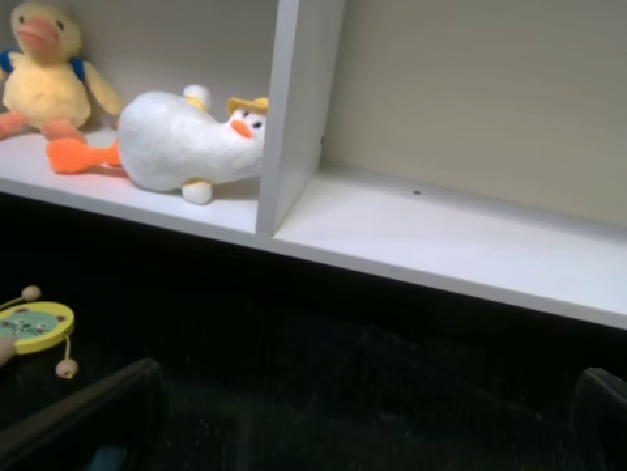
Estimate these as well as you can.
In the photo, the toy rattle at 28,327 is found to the left of the gripper.
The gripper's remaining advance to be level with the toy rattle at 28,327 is 14.4 centimetres.
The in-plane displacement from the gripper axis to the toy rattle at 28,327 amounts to 23.2 centimetres left and 11.2 centimetres down.
